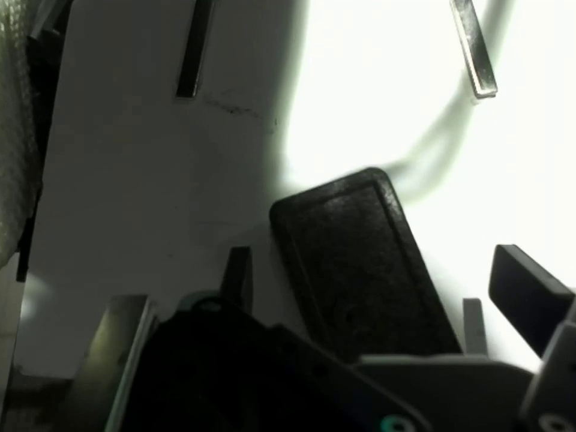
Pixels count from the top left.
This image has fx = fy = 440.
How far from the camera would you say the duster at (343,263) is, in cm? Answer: 18.4 cm
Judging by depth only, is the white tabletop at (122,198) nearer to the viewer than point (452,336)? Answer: no
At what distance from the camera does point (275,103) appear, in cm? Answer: 21.6 cm
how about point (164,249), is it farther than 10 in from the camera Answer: no
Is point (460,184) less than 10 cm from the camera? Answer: no
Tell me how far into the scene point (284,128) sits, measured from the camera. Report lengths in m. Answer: 0.212 m
